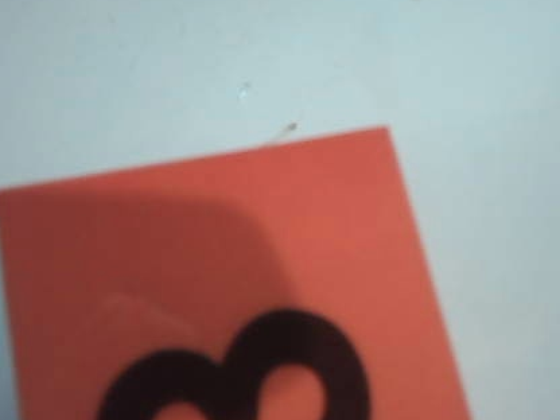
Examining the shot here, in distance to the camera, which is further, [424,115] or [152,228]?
[424,115]

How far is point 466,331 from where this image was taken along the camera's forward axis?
0.576ft

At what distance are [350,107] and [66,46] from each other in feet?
0.282

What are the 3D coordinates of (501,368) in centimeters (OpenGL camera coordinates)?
(6.5, -4.6, -17.3)

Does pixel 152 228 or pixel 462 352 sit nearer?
pixel 152 228

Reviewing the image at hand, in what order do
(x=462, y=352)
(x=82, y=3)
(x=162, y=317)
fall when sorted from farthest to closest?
(x=82, y=3) > (x=462, y=352) > (x=162, y=317)

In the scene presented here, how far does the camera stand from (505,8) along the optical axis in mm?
207

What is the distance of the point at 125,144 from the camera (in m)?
0.183

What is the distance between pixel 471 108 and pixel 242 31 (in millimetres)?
78

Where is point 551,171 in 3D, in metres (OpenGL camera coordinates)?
(0.088, 0.013, -0.192)

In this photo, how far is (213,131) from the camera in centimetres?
18.6

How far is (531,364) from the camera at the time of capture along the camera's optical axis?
174mm

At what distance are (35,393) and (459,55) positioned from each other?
0.172 m

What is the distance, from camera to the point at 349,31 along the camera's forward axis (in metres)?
0.199

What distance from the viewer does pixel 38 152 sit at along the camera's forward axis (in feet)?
0.593

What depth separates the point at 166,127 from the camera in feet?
0.608

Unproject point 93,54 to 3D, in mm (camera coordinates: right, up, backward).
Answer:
(-55, 46, -190)

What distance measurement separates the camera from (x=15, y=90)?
7.29 inches

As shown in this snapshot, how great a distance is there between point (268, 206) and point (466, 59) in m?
0.147

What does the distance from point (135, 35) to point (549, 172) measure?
0.450 ft

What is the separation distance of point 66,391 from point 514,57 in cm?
18.2

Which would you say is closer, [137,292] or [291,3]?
[137,292]

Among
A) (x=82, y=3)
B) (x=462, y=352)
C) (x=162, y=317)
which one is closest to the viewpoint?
(x=162, y=317)
